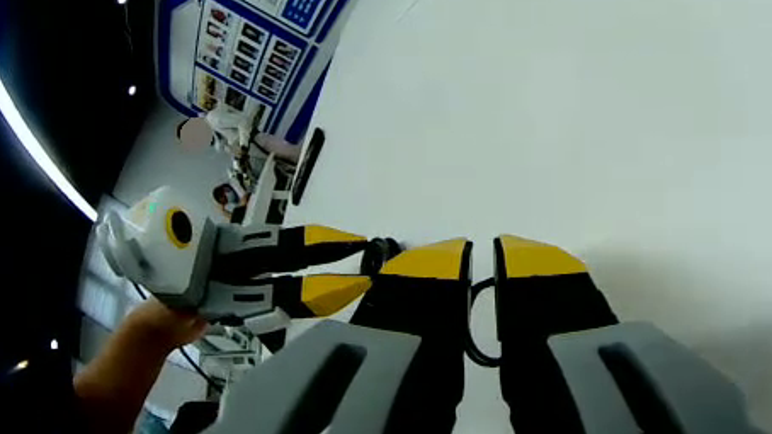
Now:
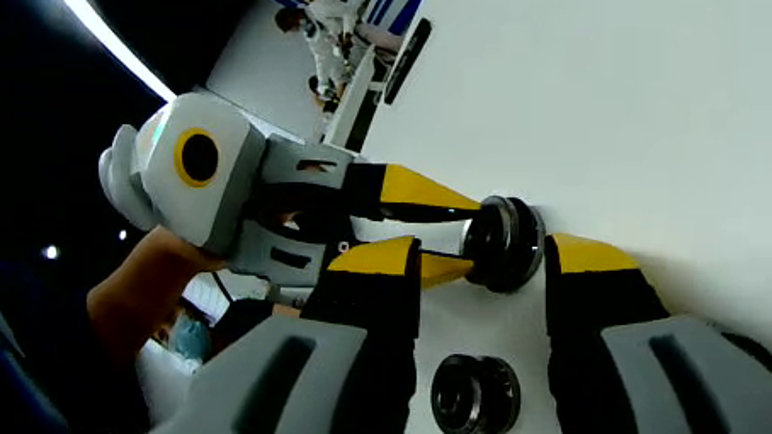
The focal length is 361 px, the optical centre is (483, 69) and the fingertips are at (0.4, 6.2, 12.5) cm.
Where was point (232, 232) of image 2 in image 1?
[202, 288]
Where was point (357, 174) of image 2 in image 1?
[287, 235]
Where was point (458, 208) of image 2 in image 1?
[352, 241]
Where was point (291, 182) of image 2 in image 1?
[240, 250]
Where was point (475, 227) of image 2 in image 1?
[366, 256]
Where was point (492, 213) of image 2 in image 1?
[377, 244]
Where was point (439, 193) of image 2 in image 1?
[341, 234]
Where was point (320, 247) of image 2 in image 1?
[269, 287]
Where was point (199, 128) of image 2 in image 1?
[179, 206]
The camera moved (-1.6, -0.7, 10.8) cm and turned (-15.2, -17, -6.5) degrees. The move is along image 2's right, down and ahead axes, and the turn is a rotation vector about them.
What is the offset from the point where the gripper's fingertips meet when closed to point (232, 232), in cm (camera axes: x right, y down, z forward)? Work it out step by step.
Same point in image 1: (202, 288)
Lens distortion: too large to triangulate
Depth by eye ≈ 13.2 cm
Right of the camera ≈ -12.3 cm
Down from the camera ≈ 8.0 cm
Offset = (right, down, depth) - fingertips = (-12.3, 8.0, 13.2) - (0.4, 6.2, 12.5) = (-12.7, 1.8, 0.7) cm
Between the fingers? no
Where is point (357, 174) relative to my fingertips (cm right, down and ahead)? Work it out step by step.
Same point in image 1: (287, 235)
Lens distortion: too large to triangulate
Depth by eye ≈ 16.3 cm
Right of the camera ≈ -6.1 cm
Down from the camera ≈ 5.1 cm
Offset = (right, down, depth) - fingertips = (-6.1, 5.1, 16.3) - (0.4, 6.2, 12.5) = (-6.5, -1.1, 3.8) cm
Between the fingers? no
